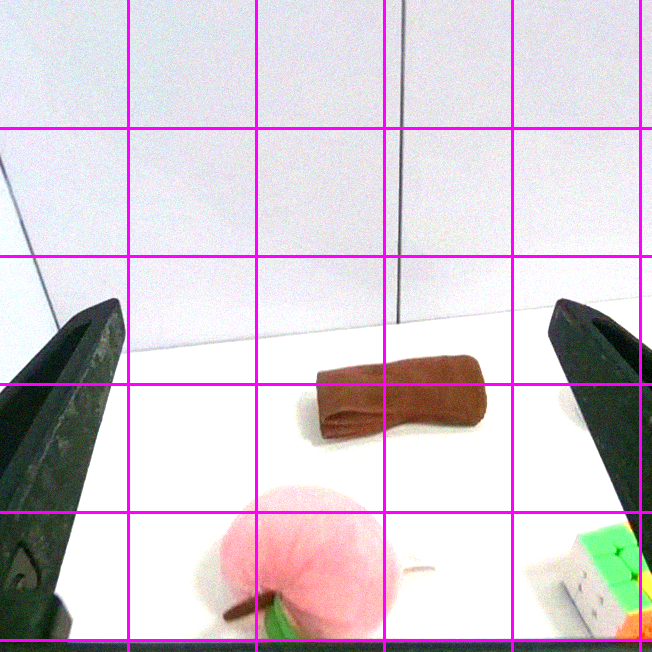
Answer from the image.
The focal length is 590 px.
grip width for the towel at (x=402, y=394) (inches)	2.4
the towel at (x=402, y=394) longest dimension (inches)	6.1
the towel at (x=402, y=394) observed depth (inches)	21.0
